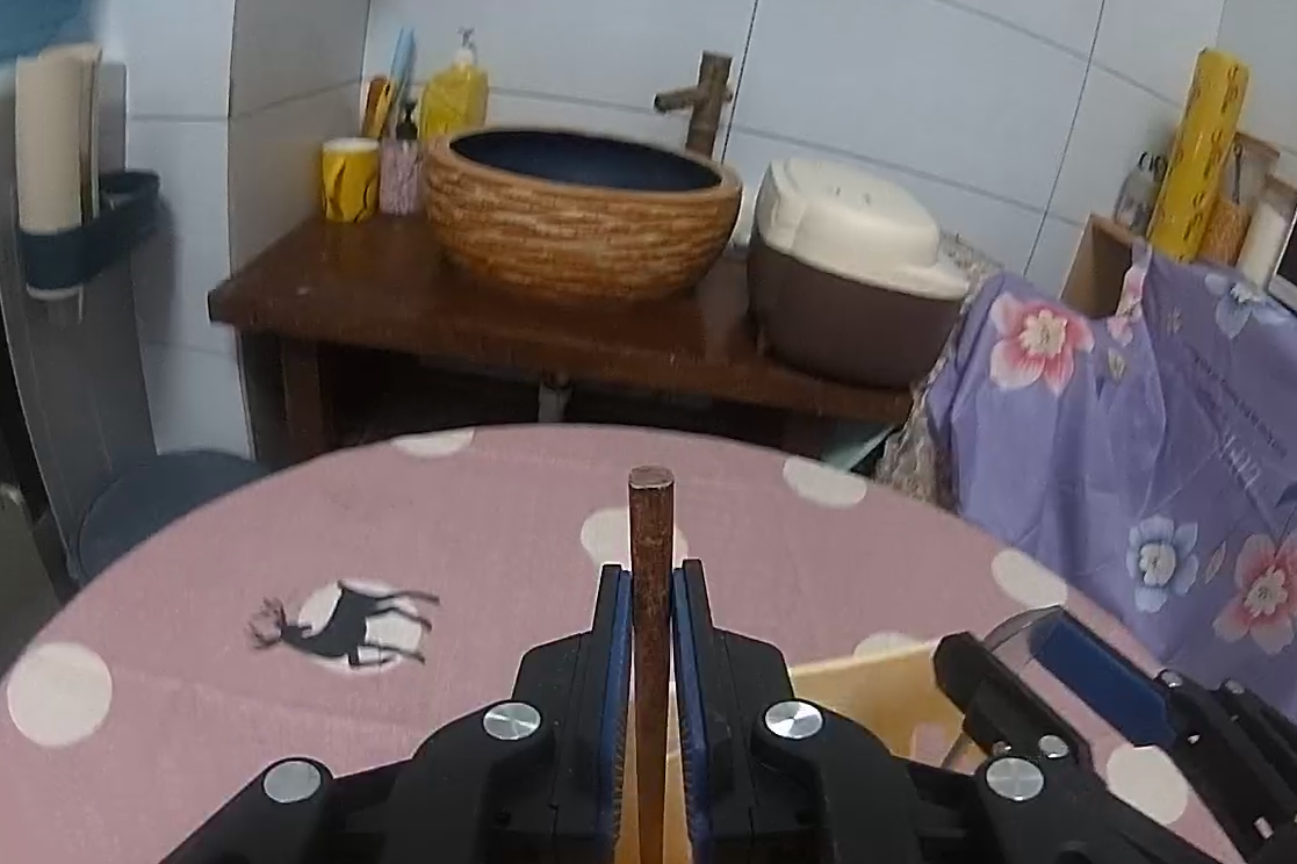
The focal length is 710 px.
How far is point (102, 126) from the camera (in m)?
0.582
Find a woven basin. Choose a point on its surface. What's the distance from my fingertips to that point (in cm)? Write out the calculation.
Where the fingertips would meet: pixel (651, 588), depth: about 13.1 cm
Woven basin: pixel (569, 217), depth: about 67.5 cm
Ahead = object depth - fingertip depth = 67.5 - 13.1 = 54.4 cm
Right of the fingertips: about -8.1 cm
Down from the fingertips: about -21.5 cm
Distance = sqrt(ahead^2 + right^2 + down^2) = sqrt(54.4^2 + (-8.1)^2 + (-21.5)^2) = 59.1 cm
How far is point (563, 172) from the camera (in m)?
0.941
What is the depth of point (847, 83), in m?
1.005
